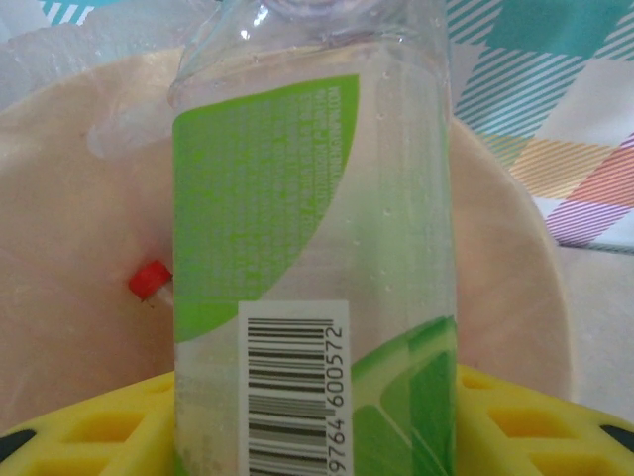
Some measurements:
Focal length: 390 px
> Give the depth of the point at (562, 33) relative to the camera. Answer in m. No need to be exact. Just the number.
0.29
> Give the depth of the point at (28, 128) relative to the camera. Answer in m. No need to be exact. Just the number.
0.18
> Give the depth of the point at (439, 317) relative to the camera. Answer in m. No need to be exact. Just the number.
0.06
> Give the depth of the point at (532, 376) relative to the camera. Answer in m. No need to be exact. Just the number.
0.14
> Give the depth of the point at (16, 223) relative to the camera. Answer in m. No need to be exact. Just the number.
0.19
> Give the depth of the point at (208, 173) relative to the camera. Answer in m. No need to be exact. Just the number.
0.07
